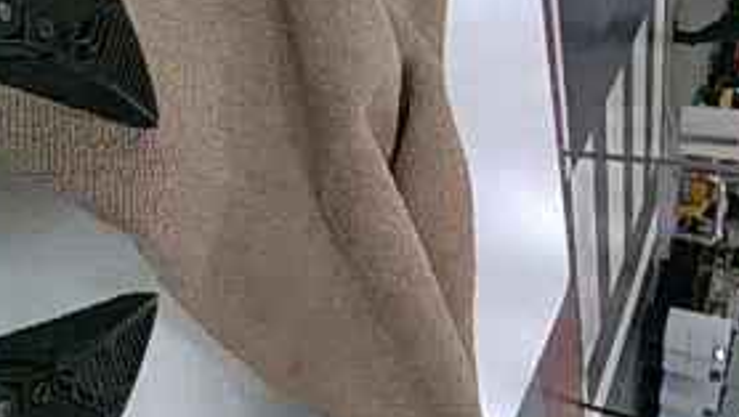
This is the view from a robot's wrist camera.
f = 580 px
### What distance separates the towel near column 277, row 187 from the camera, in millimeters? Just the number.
308

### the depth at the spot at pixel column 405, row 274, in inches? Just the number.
12.9

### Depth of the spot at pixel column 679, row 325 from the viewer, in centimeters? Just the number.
777.1

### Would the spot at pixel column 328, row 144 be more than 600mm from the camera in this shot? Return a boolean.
False

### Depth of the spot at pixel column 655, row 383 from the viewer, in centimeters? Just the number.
855.9

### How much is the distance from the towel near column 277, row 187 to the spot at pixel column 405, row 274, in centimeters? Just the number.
8.7

